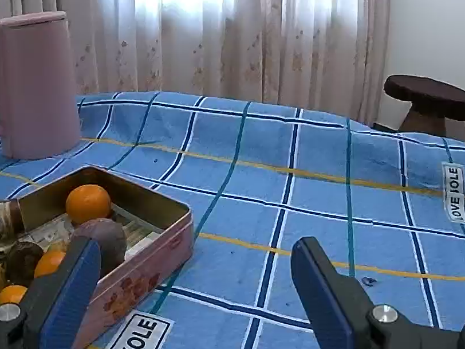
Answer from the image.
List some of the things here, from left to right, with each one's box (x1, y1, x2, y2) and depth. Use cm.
1. orange fruit: [34, 249, 65, 278], 25.2 cm
2. orange fruit: [65, 185, 111, 226], 33.8 cm
3. purple round fruit: [72, 218, 127, 277], 27.6 cm

